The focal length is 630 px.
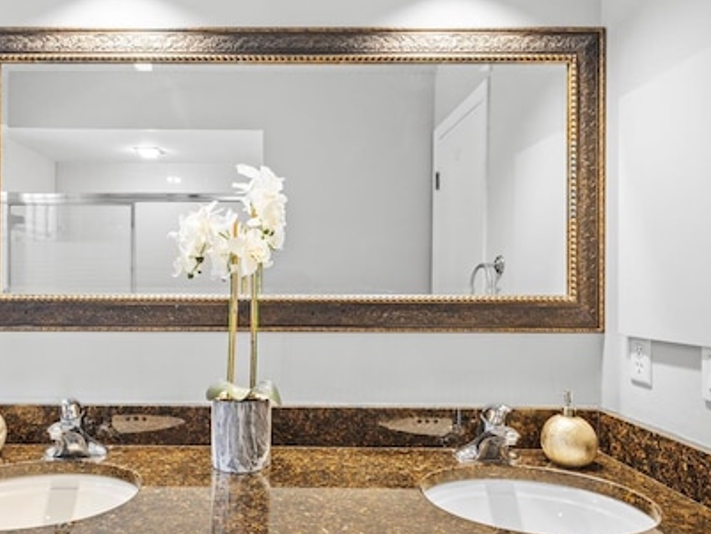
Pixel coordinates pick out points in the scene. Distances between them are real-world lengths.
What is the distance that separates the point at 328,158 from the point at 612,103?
750mm

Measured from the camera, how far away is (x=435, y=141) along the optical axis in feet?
5.65

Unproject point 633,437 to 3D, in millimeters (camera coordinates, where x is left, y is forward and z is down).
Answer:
(-653, 1570, 406)

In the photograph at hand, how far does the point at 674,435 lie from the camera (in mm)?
1463

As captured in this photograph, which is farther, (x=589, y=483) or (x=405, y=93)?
(x=405, y=93)

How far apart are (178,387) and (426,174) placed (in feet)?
2.89

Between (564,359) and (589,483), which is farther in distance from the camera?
(564,359)

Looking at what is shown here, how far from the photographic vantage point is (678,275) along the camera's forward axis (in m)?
1.44

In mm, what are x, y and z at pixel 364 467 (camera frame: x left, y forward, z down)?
(-18, 1479, 473)

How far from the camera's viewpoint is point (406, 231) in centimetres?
171

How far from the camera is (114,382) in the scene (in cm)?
163

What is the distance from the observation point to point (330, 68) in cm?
171

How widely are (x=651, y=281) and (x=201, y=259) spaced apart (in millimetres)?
1039

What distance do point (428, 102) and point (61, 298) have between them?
1.12 meters

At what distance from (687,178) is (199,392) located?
4.12 ft

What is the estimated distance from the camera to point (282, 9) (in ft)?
5.58

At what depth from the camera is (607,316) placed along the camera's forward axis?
1.75m

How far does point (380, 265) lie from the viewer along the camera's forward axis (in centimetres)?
170

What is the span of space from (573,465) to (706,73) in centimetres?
89

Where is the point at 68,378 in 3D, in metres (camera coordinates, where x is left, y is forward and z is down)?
(0.78, 1.62, 0.30)

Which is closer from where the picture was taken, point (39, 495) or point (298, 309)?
point (39, 495)
